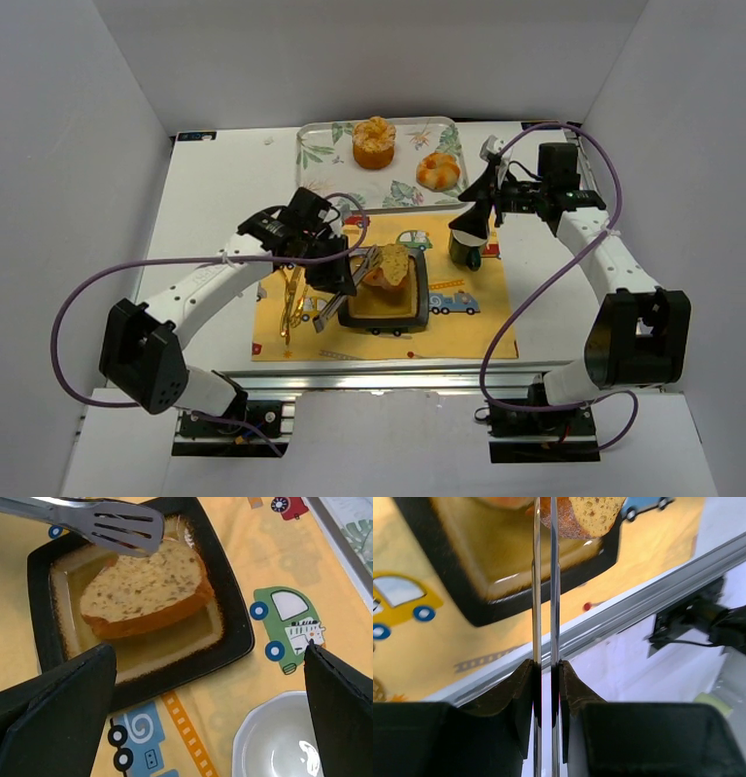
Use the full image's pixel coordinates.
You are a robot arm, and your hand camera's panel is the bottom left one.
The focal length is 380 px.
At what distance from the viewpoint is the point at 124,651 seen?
0.375m

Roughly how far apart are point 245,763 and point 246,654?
0.124 meters

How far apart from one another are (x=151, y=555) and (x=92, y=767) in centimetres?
21.5

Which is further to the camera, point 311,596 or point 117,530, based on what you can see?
point 311,596

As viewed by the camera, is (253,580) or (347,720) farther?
(253,580)

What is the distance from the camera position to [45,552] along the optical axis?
412 mm

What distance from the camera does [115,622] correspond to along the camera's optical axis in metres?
0.304

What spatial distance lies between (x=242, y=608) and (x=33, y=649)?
220 millimetres

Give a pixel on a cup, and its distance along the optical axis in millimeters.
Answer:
(288, 774), 231 millimeters

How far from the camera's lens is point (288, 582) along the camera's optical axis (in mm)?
364

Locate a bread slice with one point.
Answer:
(143, 597)

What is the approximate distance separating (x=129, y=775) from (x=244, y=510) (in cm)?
28.4

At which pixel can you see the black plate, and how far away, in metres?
(235, 634), 0.338 metres

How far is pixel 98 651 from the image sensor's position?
13.6cm

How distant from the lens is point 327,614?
1.136 feet

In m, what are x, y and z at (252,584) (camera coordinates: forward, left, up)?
(0.372, -0.065, 0.053)

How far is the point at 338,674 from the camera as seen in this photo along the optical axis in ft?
0.354

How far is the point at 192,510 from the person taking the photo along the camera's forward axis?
387 mm

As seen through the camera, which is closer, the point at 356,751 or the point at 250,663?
the point at 356,751

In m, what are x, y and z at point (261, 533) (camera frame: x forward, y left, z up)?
(0.386, -0.079, 0.108)
